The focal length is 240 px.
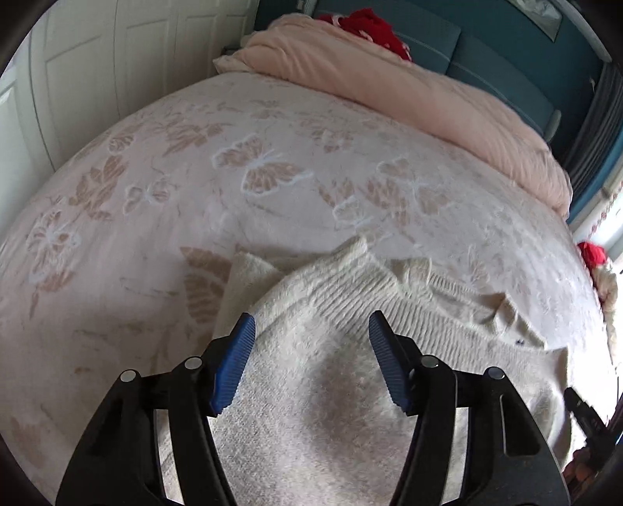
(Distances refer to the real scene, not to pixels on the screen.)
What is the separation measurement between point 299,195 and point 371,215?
3.58 inches

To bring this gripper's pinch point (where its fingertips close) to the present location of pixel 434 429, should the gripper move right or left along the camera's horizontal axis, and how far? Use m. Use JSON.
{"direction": "right", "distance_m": 0.032}

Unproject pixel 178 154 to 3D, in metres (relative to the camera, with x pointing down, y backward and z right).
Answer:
(-0.133, -0.267, -0.178)

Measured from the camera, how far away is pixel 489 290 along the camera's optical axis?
0.855 ft

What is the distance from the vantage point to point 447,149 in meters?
0.566

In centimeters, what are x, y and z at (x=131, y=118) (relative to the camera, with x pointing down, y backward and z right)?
(-25.7, -30.3, -34.1)

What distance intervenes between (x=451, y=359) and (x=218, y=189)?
28.4 cm

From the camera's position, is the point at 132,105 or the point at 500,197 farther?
the point at 132,105

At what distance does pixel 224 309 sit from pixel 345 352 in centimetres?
8.7

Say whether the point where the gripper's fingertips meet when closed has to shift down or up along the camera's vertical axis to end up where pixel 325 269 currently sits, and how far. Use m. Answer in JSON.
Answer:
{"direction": "up", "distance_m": 0.022}

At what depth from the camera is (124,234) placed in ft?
0.598

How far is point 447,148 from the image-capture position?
0.575 metres

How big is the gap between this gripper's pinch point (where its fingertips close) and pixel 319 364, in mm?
40

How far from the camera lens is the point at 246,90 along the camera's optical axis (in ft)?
1.515

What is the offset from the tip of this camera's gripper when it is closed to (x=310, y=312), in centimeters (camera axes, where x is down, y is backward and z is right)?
(0.6, -3.0, 0.0)

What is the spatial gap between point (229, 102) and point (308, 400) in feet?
1.655

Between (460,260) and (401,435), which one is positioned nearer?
(401,435)

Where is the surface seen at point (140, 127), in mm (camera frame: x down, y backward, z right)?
(-215, -290, -290)

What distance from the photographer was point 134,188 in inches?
8.54

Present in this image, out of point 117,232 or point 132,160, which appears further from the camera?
point 132,160

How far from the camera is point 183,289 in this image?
6.85 inches

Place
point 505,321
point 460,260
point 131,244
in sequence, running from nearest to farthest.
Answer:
1. point 131,244
2. point 505,321
3. point 460,260

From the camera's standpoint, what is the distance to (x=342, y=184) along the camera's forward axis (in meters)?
0.308

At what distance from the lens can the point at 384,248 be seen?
0.258 meters

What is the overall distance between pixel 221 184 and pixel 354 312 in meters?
0.200

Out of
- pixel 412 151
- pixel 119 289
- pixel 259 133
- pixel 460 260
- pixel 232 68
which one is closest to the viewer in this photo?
pixel 119 289

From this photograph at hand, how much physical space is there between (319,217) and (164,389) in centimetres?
22.5
